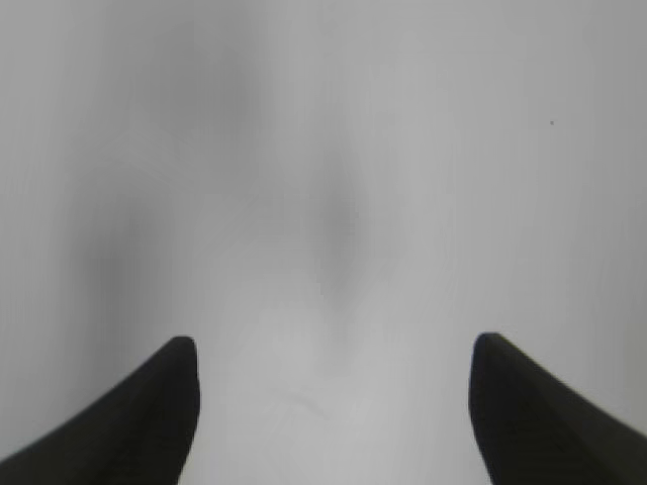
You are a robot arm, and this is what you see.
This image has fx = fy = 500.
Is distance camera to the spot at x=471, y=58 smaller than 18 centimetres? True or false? false
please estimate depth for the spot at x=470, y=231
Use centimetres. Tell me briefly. I'd say 26.0 centimetres.
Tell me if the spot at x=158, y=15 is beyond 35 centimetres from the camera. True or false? false
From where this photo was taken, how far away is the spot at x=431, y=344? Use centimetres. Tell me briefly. The depth is 25.6 centimetres.
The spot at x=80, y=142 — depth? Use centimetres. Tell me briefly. 26.2 centimetres, roughly.
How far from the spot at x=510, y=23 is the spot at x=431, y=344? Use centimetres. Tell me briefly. I get 17.5 centimetres.
